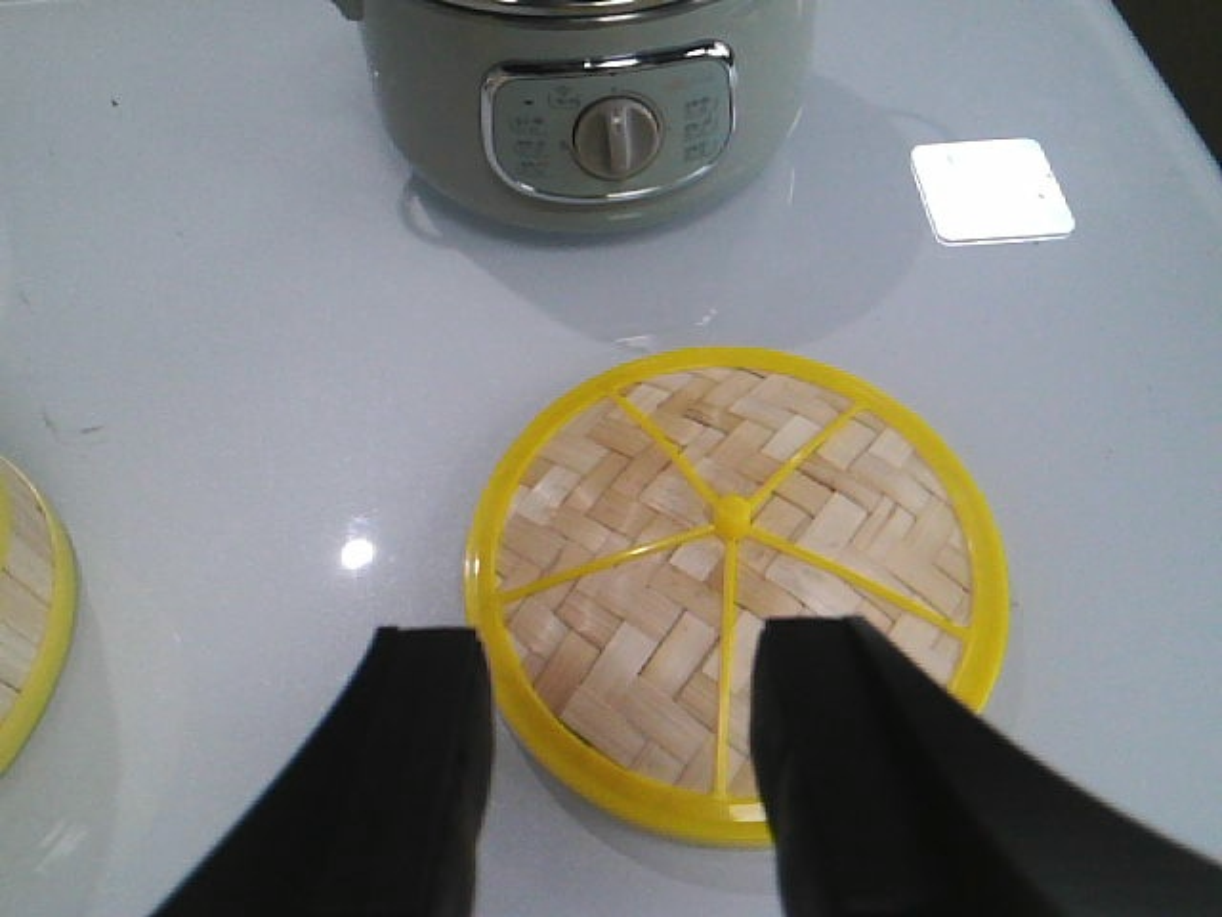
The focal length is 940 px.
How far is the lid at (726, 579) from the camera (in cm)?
40.3
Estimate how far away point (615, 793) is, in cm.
34.0
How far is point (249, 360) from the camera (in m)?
0.485
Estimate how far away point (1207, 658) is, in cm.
38.0
